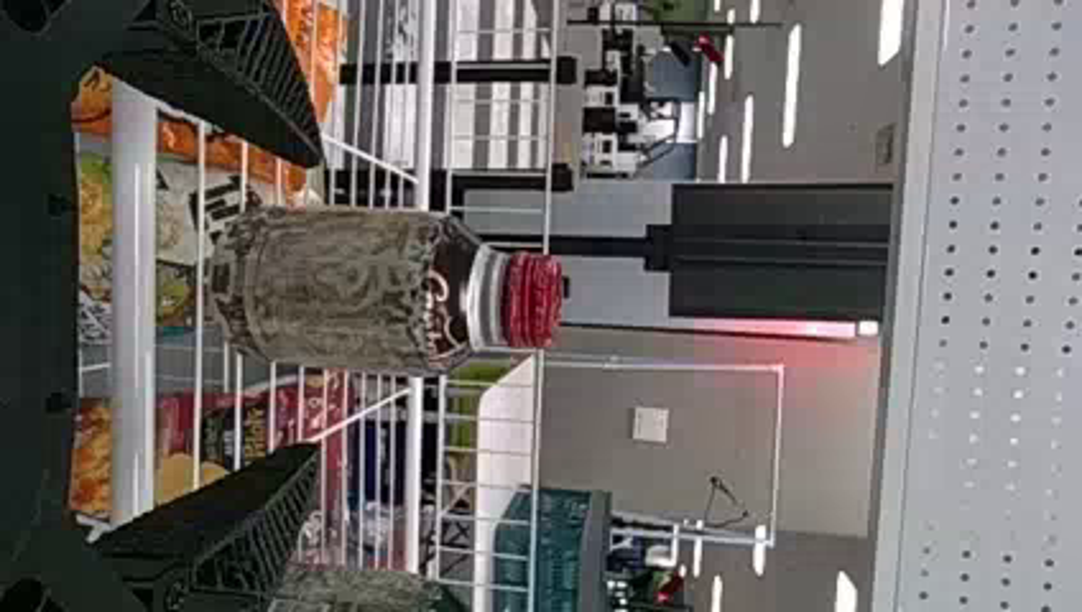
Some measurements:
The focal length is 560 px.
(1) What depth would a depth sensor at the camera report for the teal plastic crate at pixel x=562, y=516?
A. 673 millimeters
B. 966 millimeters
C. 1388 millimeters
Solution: C
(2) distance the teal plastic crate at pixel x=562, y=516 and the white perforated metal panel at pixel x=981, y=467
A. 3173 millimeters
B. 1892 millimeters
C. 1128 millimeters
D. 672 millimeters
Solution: C
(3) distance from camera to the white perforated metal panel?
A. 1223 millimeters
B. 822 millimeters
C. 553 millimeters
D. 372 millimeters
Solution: D
